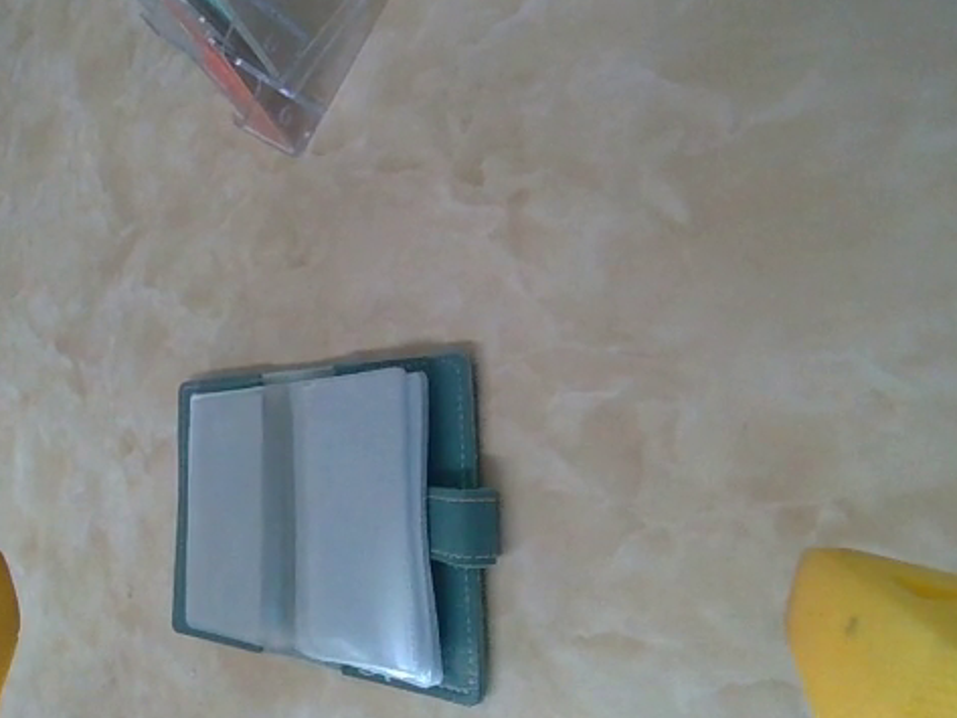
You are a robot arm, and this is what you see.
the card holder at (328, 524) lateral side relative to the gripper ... left
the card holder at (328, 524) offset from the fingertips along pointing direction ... 14 centimetres
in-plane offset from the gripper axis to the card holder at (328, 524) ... left: 2 centimetres, down: 12 centimetres
